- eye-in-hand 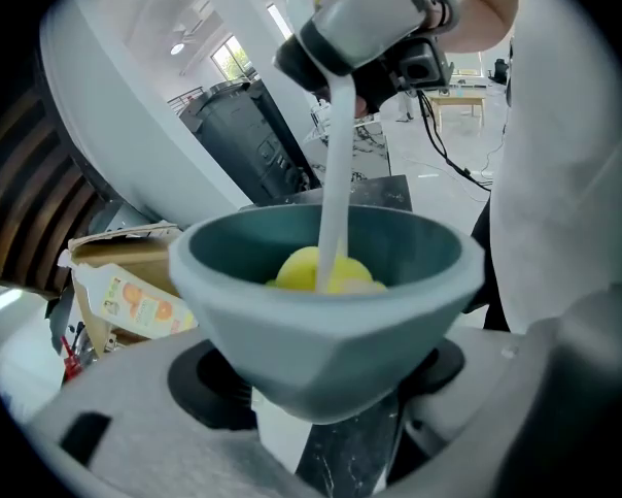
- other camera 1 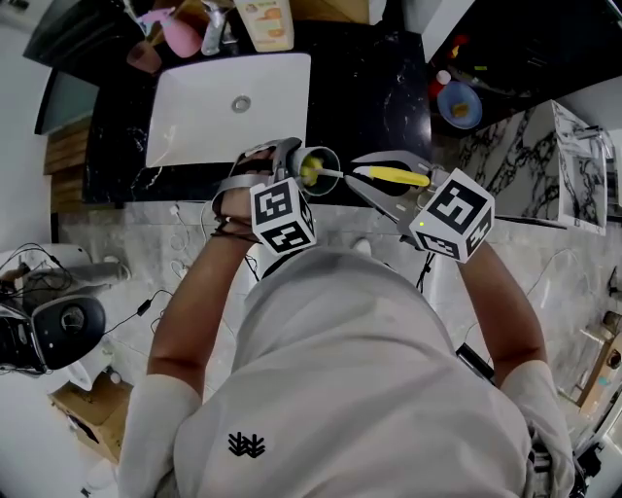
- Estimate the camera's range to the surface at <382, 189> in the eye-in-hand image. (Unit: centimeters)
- 26.3 cm
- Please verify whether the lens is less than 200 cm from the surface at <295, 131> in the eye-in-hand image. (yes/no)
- Yes
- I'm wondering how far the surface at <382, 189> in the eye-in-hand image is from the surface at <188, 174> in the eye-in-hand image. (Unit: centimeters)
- 80.1 cm
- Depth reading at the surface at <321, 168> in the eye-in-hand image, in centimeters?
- 92.0 cm
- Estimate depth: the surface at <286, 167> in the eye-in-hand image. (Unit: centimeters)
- 110.2 cm
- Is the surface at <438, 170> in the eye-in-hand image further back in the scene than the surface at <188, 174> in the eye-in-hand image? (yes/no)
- Yes
